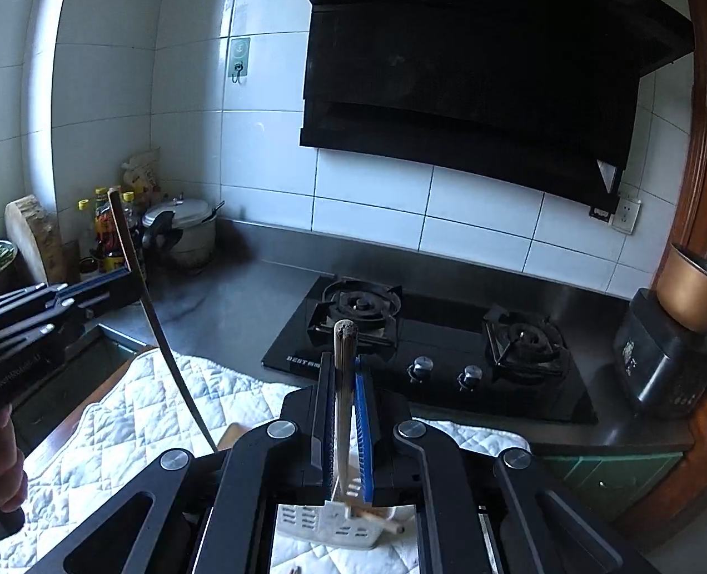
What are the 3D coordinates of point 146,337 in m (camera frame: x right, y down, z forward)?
(-0.470, 0.117, 0.674)

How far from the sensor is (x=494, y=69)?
2.111 ft

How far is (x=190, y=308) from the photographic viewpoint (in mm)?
794

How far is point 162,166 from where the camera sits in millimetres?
1038

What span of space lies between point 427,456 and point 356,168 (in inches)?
36.67

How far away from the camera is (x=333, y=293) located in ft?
2.79

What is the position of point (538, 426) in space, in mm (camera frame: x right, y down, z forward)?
(373, 280, 574)

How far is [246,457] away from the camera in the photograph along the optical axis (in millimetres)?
69

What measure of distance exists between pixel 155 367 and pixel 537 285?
1.01 meters

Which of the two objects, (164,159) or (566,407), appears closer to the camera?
(566,407)

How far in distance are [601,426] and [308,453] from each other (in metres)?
0.79

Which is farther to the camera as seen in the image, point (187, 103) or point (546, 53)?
point (187, 103)

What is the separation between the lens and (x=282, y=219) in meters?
1.04

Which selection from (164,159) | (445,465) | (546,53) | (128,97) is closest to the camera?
(445,465)

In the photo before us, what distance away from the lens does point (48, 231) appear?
56.8 cm

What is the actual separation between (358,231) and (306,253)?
174 mm

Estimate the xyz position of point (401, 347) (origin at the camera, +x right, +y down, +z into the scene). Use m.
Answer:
(0.108, 0.138, 0.768)

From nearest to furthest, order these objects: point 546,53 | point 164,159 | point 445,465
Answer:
point 445,465 < point 546,53 < point 164,159

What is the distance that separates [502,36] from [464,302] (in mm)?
747

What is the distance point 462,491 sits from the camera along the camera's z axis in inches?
2.35

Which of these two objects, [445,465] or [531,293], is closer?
[445,465]

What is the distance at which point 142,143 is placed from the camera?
96.4 cm

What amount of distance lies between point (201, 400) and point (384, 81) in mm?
792
